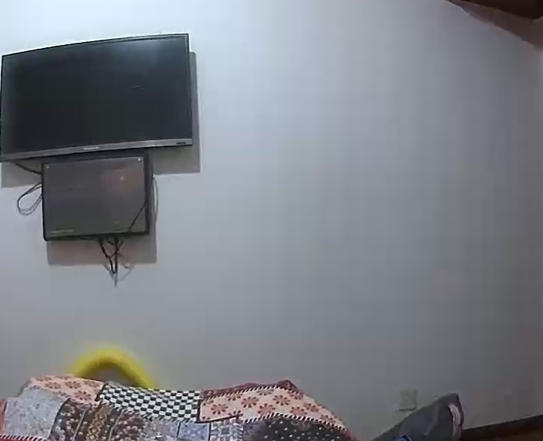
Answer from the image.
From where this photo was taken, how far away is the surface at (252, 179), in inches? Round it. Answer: 67 in
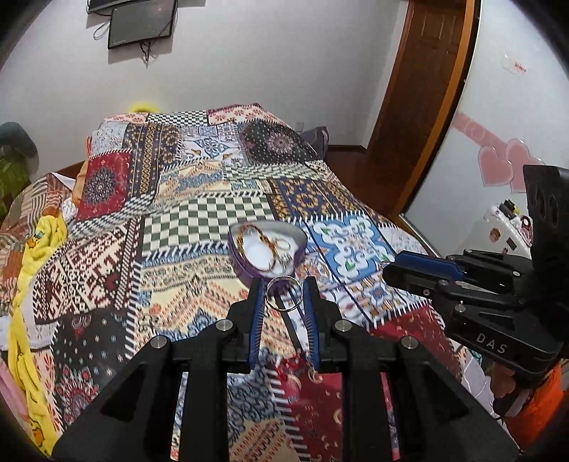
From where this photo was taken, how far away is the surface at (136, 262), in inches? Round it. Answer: 9 in
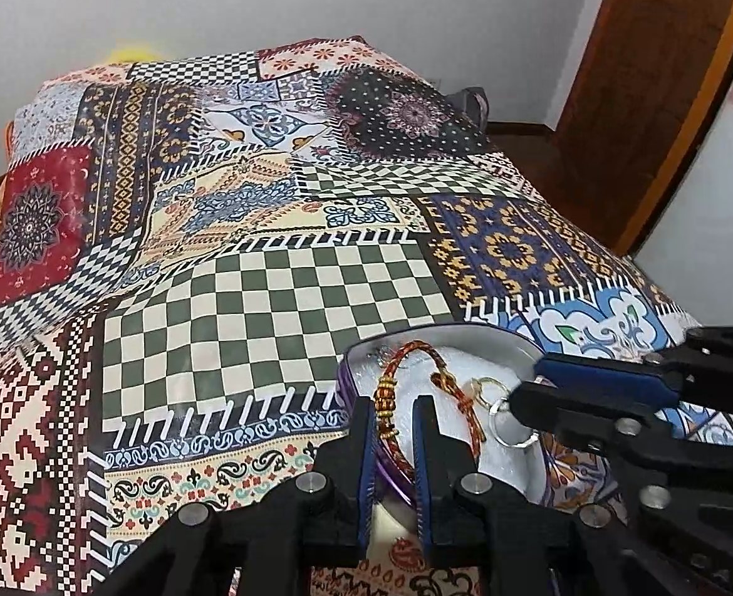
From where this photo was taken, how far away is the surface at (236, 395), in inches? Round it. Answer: 7 in
